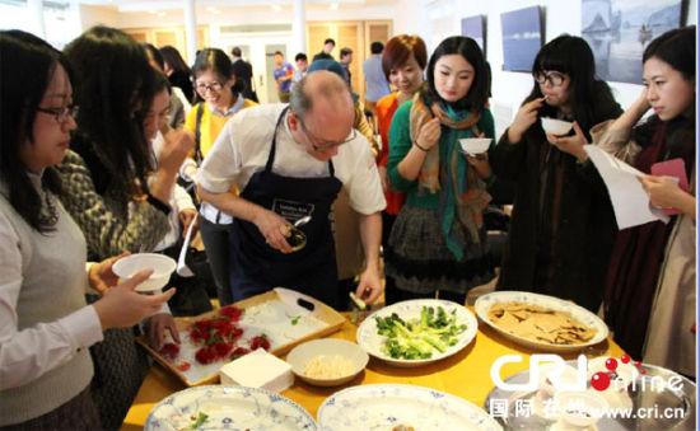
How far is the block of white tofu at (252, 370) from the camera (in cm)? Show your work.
Opposite edges: (219, 369), (294, 380)
True span ≈ 17.5 cm
Span in the image = √((294 - 219)² + (380 - 369)²) = 76 px
Focal length ≈ 520 px
Depth = focal length × true span / span in the image = 520 × 17.5 / 76 = 119.7 cm
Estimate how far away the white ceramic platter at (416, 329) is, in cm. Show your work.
Opposite edges: (356, 338), (478, 325)
True span ≈ 33.9 cm
Span in the image = √((478 - 356)² + (338 - 325)²) = 123 px
Depth = focal length × true span / span in the image = 520 × 33.9 / 123 = 143.3 cm
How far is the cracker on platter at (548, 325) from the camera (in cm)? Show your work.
Opposite edges: (487, 312), (595, 335)
True span ≈ 30.7 cm
Span in the image = √((595 - 487)² + (335 - 312)²) = 110 px
Depth = focal length × true span / span in the image = 520 × 30.7 / 110 = 145.1 cm
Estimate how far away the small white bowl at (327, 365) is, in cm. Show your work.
Opposite edges: (291, 368), (368, 355)
True span ≈ 19.6 cm
Span in the image = √((368 - 291)² + (368 - 355)²) = 78 px
Depth = focal length × true span / span in the image = 520 × 19.6 / 78 = 130.7 cm
